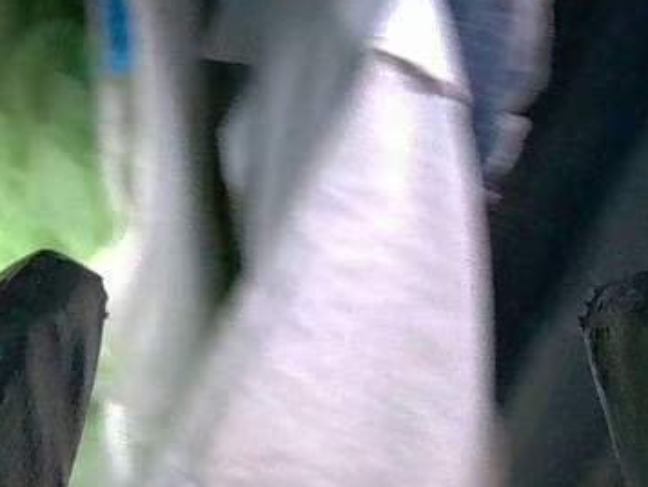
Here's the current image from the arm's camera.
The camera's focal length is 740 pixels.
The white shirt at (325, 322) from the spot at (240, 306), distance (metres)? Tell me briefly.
Roughly 0.027 m in a straight line.
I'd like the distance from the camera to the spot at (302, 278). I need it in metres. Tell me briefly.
About 0.225 m.
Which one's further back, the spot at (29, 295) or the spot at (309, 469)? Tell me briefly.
The spot at (309, 469) is further away.
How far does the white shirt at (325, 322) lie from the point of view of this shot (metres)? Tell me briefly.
Around 0.229 m.
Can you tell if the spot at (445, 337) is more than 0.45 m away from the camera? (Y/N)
N.
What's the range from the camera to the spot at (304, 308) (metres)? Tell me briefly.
About 0.227 m.
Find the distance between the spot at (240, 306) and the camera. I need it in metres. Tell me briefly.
The spot at (240, 306) sits about 0.231 m away.
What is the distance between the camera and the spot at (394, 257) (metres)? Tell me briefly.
Close to 0.227 m.
